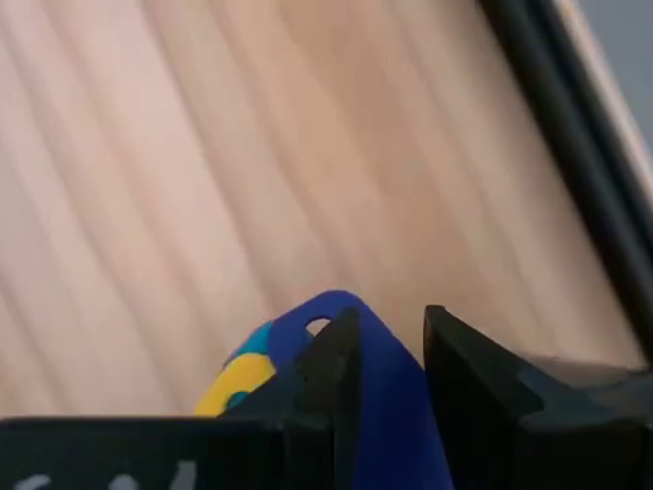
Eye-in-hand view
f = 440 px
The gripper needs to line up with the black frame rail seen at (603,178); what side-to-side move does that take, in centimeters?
Roughly 9.1 cm right for the black frame rail seen at (603,178).

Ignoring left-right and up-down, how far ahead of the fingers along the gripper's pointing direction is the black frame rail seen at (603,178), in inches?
Estimated 3.2 in.

